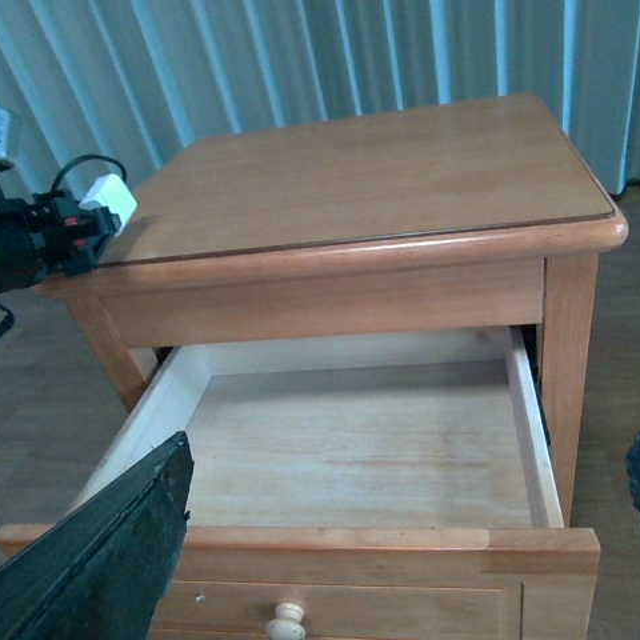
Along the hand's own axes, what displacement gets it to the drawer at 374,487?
Right: 0.3 inches, down: 10.6 inches and forward: 9.5 inches
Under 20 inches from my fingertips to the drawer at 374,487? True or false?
True
